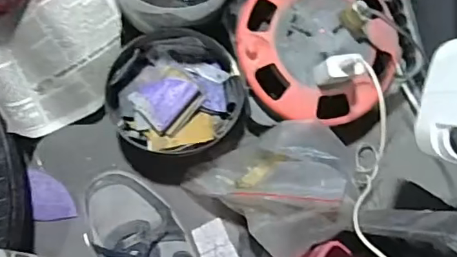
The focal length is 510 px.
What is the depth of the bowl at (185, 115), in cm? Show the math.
Edge pixels: (177, 27), (177, 182)
Real span ≈ 19.5 cm
Apparent span = 182 - 27 = 155 px
Distance from the camera = focal length · real span / apparent span = 510 · 19.5 / 155 = 64.2 cm
